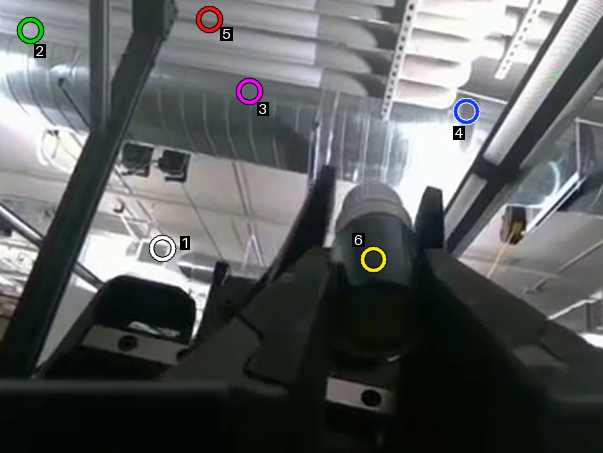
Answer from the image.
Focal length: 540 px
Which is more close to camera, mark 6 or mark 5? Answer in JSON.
{"value": "mark 6"}
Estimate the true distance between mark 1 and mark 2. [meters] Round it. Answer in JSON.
{"value_m": 3.1}
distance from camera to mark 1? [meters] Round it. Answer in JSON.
{"value_m": 5.6}
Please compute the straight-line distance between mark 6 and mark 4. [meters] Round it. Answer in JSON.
{"value_m": 2.8}
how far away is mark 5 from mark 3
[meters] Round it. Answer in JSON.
{"value_m": 0.5}
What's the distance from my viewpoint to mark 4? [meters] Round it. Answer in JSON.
{"value_m": 2.7}
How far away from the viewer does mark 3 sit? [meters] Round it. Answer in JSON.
{"value_m": 2.8}
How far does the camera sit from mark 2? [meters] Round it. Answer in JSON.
{"value_m": 2.8}
